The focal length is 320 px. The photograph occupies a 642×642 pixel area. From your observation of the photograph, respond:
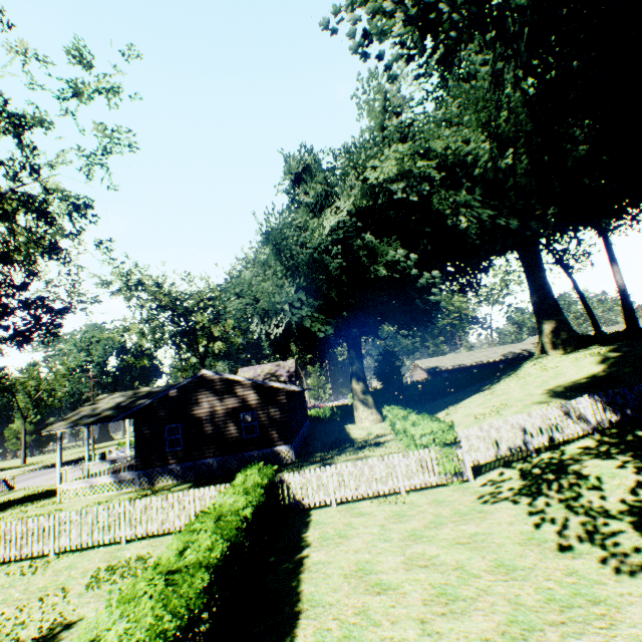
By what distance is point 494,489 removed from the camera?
10.6 meters

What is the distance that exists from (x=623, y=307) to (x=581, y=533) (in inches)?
1042

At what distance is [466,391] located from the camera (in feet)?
112

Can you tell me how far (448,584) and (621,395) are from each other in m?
10.8

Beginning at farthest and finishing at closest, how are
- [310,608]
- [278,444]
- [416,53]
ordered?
[278,444]
[416,53]
[310,608]

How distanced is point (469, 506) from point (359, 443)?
13.8m

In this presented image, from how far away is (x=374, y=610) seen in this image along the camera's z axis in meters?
5.93

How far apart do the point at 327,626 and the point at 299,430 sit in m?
21.2

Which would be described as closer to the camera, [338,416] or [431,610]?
[431,610]

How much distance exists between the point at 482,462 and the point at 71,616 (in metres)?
13.5

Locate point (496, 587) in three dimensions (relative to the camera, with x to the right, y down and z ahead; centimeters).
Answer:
(327, 497, 599)

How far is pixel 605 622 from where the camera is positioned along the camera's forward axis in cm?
484

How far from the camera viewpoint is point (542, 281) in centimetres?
2720

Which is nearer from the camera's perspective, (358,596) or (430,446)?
(358,596)

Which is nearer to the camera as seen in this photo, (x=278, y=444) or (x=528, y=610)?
(x=528, y=610)

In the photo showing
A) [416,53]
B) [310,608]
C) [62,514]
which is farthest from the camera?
[62,514]

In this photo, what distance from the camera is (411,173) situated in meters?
21.2

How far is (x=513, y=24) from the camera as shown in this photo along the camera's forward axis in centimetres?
701

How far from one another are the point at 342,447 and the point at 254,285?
47.6ft

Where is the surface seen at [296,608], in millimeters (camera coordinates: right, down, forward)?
(-487, 5694, 6359)

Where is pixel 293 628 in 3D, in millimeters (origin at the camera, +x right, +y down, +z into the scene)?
(-501, 5579, 5824)

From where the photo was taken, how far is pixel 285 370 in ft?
206

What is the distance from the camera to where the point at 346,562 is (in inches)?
304
